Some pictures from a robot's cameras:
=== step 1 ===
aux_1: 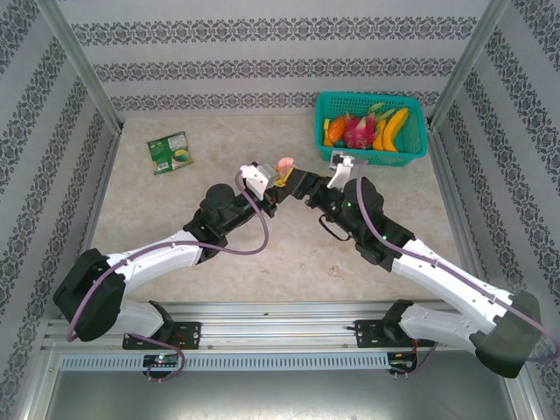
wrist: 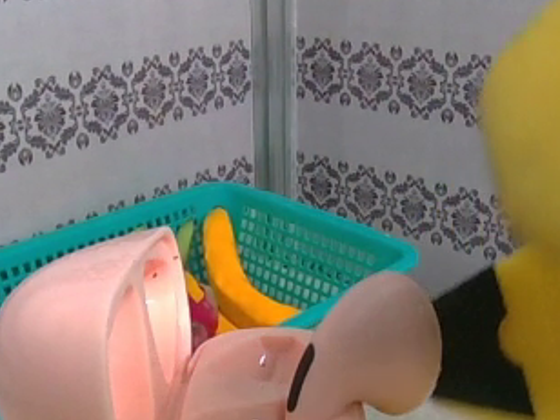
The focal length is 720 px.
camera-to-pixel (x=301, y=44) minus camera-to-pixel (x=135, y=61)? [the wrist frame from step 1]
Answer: 11.5 centimeters
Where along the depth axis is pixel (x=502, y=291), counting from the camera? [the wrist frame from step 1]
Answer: 10.0 centimeters
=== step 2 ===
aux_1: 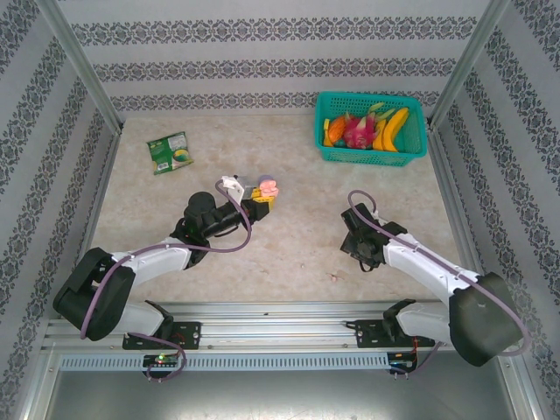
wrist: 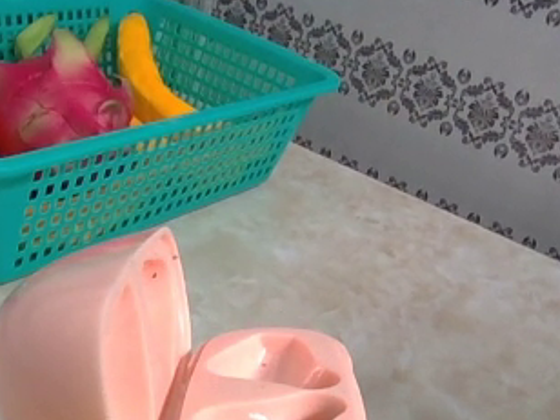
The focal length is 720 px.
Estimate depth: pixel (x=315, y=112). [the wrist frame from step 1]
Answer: 80.7 centimeters
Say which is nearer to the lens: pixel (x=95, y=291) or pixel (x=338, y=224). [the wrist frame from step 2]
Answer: Pixel (x=95, y=291)
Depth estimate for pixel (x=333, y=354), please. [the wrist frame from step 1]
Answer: 7.2 centimeters
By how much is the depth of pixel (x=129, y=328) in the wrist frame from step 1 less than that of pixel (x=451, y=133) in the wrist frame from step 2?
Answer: 65.2 centimeters
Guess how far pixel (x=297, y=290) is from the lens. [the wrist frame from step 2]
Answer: 50.0 centimeters
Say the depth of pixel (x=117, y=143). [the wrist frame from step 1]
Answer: 68.0 centimeters
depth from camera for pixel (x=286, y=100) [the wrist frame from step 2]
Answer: 53.1 centimeters
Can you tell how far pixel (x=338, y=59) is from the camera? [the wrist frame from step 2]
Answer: 76.3 centimeters
